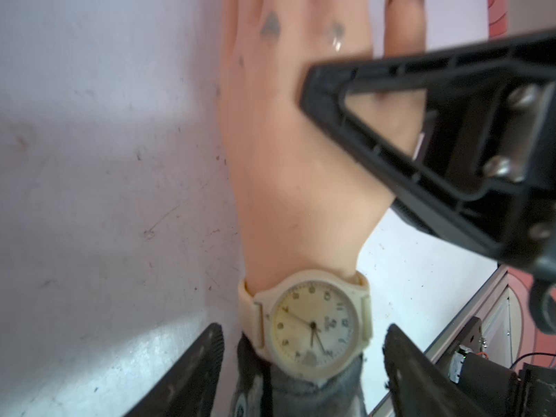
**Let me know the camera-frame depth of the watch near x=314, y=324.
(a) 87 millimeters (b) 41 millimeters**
a

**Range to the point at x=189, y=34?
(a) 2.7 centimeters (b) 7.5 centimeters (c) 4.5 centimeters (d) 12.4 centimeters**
d

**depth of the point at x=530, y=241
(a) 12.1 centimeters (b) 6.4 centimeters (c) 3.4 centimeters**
b

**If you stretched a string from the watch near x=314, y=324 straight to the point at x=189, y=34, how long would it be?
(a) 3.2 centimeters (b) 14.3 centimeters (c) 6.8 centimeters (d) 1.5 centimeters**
b

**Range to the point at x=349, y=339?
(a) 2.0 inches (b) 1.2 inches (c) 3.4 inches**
c

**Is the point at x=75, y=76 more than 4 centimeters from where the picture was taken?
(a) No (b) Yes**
b

